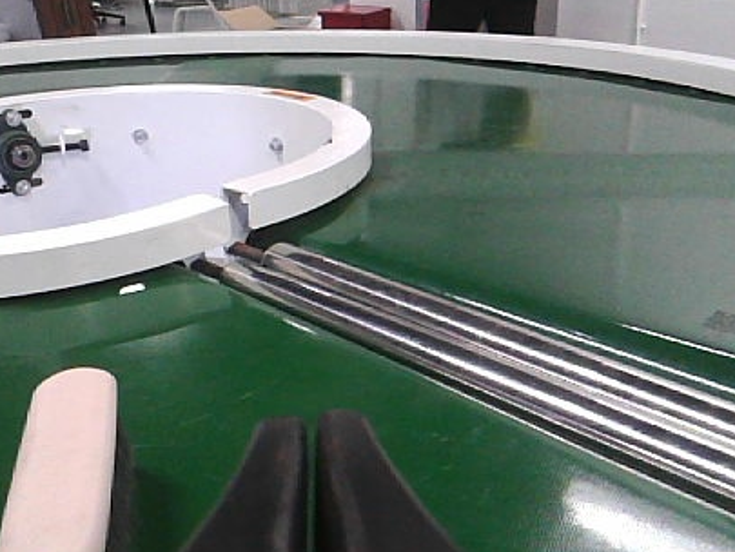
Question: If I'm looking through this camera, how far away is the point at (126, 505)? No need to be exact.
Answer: Depth: 34 cm.

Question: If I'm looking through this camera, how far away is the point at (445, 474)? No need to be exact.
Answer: Depth: 42 cm.

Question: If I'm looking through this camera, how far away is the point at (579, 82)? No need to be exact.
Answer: Depth: 127 cm.

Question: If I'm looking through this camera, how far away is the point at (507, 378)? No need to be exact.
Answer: Depth: 51 cm.

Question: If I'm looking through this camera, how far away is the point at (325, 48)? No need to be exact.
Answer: Depth: 161 cm.

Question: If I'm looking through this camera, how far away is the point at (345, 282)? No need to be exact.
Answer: Depth: 64 cm.

